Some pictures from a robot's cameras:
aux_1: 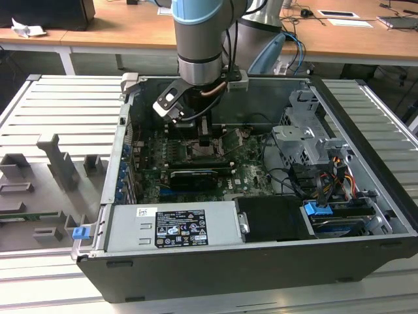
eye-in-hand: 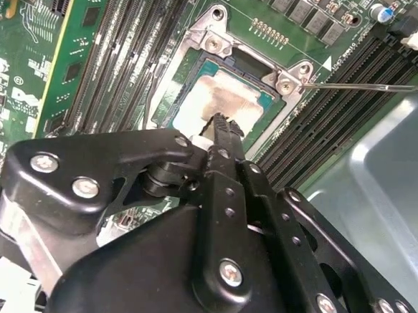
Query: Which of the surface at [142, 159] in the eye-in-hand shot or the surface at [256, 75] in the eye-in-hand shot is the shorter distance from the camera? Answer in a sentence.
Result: The surface at [142, 159] in the eye-in-hand shot is closer.
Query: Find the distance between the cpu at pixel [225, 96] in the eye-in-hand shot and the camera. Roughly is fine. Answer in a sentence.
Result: The depth is 6 in.
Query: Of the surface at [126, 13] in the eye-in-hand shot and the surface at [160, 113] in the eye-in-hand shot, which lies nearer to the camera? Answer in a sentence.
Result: The surface at [126, 13] in the eye-in-hand shot is nearer.
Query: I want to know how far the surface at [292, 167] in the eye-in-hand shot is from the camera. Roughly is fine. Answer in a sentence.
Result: It's 8 in away.
